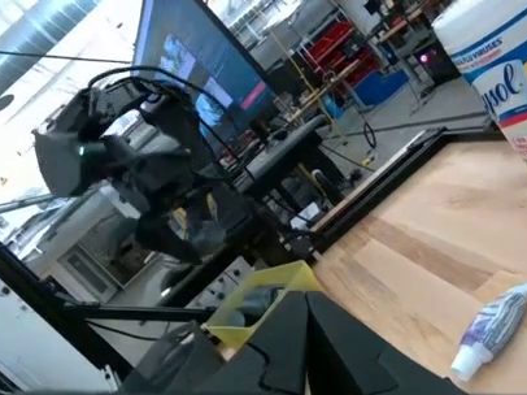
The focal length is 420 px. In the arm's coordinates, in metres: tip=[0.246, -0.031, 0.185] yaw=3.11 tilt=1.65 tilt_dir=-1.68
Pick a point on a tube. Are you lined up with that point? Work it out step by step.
Tube: at (493, 326)
Where the gripper would land if it went straight down: below the picture
Error right in the picture ≈ 0.060 m
Error up in the picture ≈ 0.194 m
Picture right, in the arm's axes = (cos(yaw), sin(yaw)) = (cos(3.11), sin(3.11)) = (-1.000, 0.032)
Picture up, in the arm's axes = (-sin(yaw), cos(yaw)) = (-0.032, -1.000)
Move = error right · picture right + error up · picture up = 0.060 · (-1.000, 0.032) + 0.194 · (-0.032, -1.000) = (-0.066, -0.192) m
Target = tip + move = (0.246, -0.031) + (-0.066, -0.192) = (0.180, -0.223) m
Distance to move = √((-0.066)² + (-0.192)²) = 0.203 m
Lined up (within 0.02 m)? 0.203 ≥ 0.02, so no
